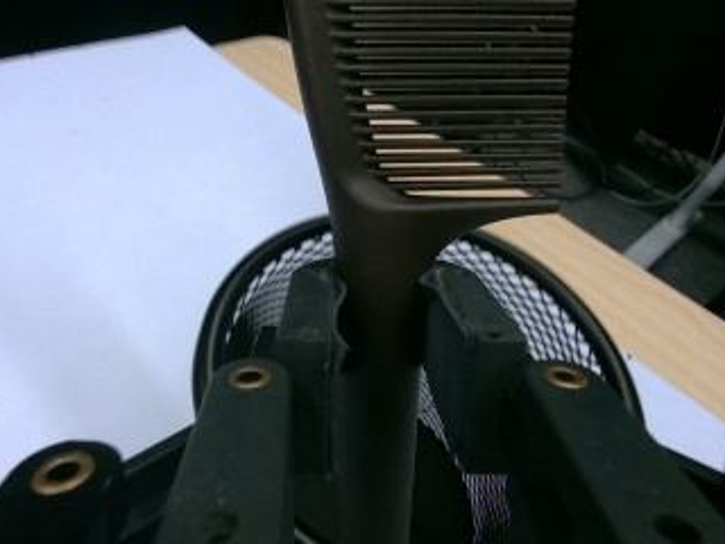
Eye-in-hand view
1. Is the surface at (69, 191) or is the comb at (427, 171) the farther one from the camera? Tell me briefly.
Probably the surface at (69, 191).
2. Find the real distance, not the image one, between the comb at (427, 171) and the surface at (118, 223). Report lengths in inches. Tell me briefly.
Around 7.9 inches, point to point.
3. Estimate, in the real 3D scene, the distance from the surface at (69, 191) to the surface at (587, 198). Report lengths in inches. Tell me briefly.
Straight line: 60.5 inches.
4. Does the surface at (402, 89) lie beyond 6 inches of the camera?
No
5. What depth does the camera see the surface at (587, 198) at (inches)? Tell me briefly.
It's roughly 60.2 inches from the lens.
6. Depth estimate for the surface at (168, 404), please. Report lengths in inches. Tell me briefly.
It's about 7.3 inches away.
